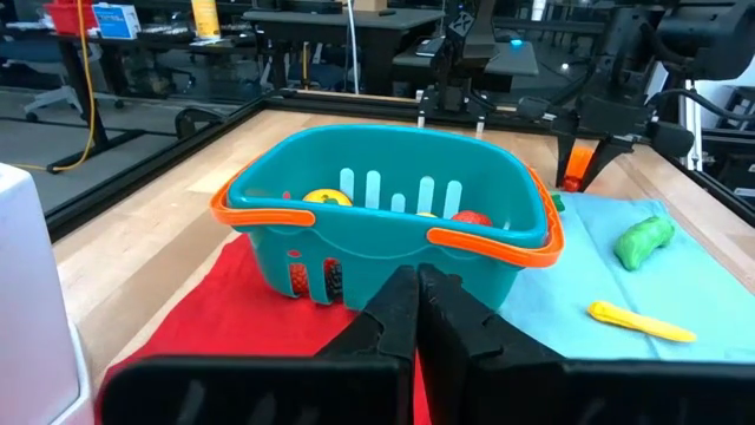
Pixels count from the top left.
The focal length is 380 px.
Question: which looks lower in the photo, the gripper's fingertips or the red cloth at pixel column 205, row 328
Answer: the red cloth at pixel column 205, row 328

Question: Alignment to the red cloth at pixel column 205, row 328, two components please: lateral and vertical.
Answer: 13.6 centimeters to the left, then 11.3 centimeters down

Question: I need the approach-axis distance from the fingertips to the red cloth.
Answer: 13.1 centimeters

